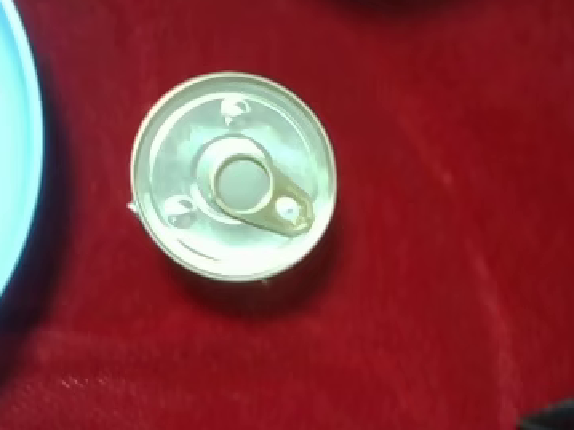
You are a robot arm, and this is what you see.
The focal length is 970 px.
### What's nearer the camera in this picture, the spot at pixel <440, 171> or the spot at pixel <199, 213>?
The spot at pixel <199, 213>

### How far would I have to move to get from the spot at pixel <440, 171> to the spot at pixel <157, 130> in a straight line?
~11.3 cm

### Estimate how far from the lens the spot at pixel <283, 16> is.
~35.9 cm

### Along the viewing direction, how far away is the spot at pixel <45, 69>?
~33.9 cm

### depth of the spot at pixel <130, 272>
~33.8 cm

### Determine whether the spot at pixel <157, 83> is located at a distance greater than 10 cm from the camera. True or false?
True

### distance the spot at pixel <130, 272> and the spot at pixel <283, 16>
~10.8 cm

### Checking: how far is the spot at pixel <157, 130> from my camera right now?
~30.9 cm

